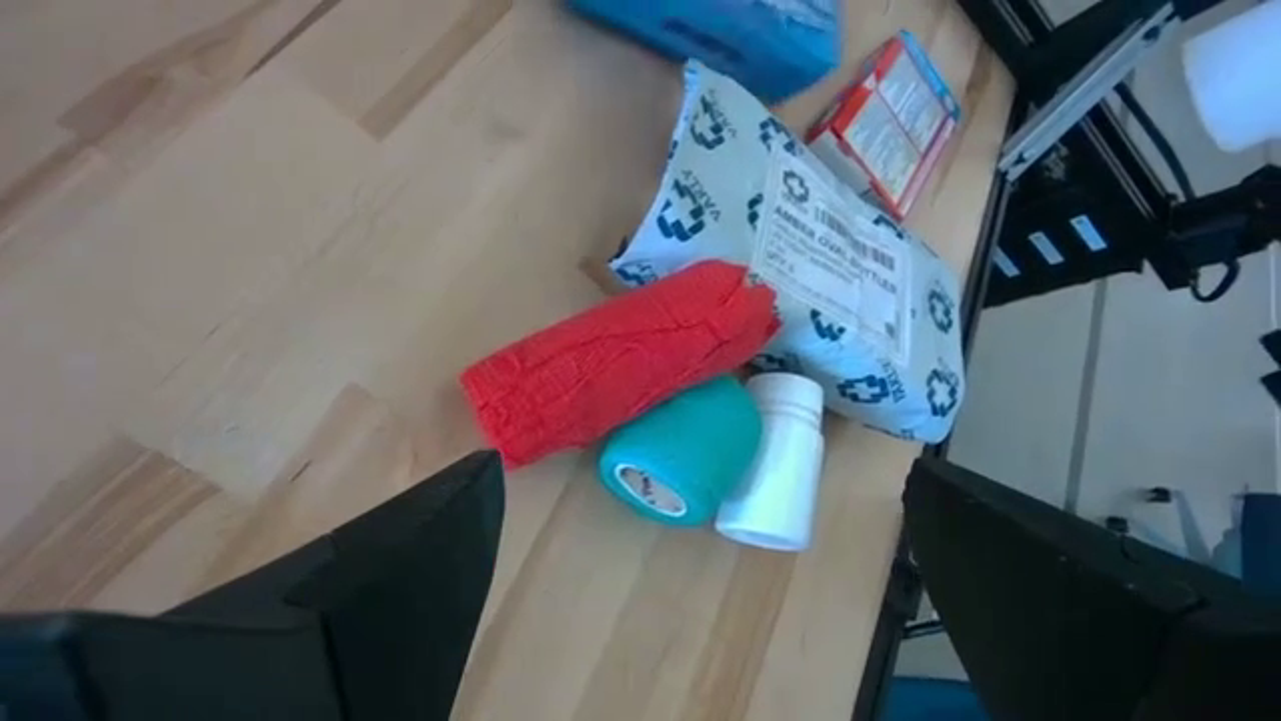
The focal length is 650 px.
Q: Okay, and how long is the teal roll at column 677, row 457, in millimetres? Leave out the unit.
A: 63
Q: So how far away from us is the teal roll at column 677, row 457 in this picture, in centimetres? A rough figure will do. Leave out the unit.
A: 24
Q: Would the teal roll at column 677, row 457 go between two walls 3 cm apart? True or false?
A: False
